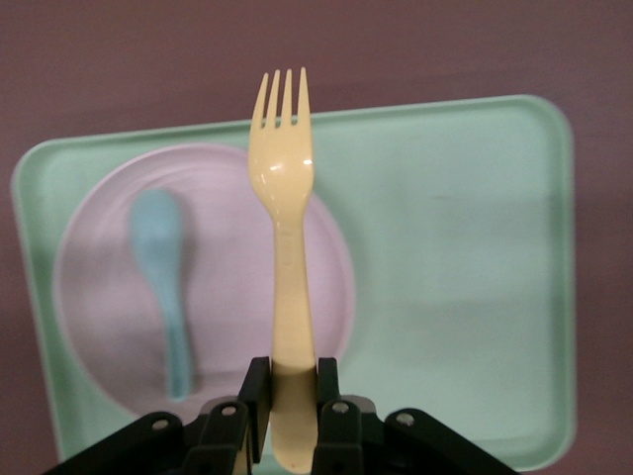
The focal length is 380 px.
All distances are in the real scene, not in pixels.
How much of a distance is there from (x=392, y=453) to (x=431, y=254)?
176 millimetres

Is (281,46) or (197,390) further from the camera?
(197,390)

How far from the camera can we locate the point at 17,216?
0.266m

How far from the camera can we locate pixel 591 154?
0.839 ft

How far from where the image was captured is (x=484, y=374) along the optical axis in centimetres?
27.4

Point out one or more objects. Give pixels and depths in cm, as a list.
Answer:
- pale yellow fork (283, 238): 14.6 cm

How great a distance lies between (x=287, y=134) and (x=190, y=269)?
0.504ft

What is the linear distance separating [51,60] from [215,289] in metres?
0.189

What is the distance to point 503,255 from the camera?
0.864 ft

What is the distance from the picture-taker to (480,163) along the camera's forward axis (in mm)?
256

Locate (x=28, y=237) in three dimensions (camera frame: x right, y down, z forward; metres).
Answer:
(-0.199, -0.001, 0.259)

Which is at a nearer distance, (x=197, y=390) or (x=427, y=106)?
(x=427, y=106)

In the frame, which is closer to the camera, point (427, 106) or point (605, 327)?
point (427, 106)

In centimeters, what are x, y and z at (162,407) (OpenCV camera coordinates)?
(-10.9, 11.8, 26.6)

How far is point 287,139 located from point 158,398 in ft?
0.710

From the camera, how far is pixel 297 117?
0.492 ft

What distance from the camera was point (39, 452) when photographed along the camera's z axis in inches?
11.37

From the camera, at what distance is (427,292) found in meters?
0.268
